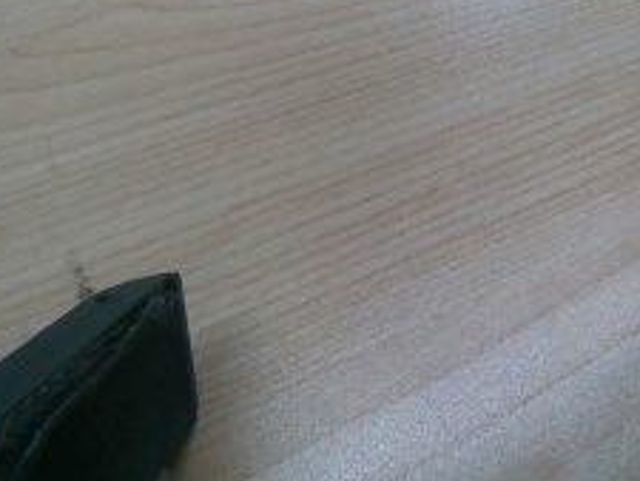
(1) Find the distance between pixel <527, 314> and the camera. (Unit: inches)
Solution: Its depth is about 3.9 inches.
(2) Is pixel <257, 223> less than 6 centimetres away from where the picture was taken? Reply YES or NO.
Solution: NO
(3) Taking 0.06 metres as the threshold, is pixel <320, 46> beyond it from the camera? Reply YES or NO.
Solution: YES
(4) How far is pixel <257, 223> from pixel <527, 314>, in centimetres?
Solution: Best guess: 5.0 centimetres.
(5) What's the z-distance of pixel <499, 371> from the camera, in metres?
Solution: About 0.095 metres.
